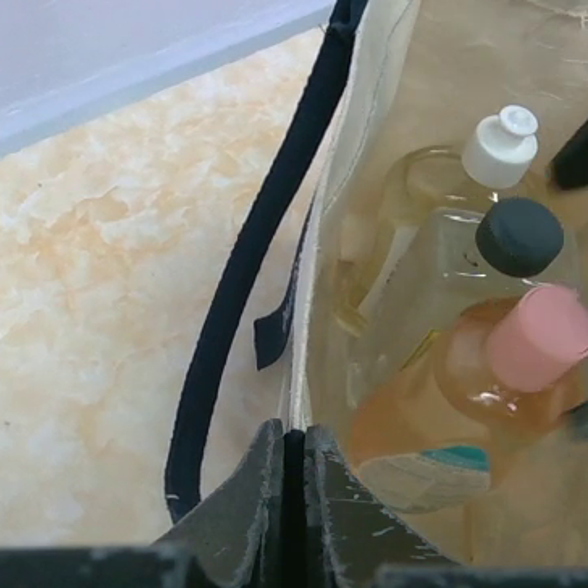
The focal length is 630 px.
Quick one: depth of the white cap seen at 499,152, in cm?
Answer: 28.6 cm.
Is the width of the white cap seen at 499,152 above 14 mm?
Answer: Yes.
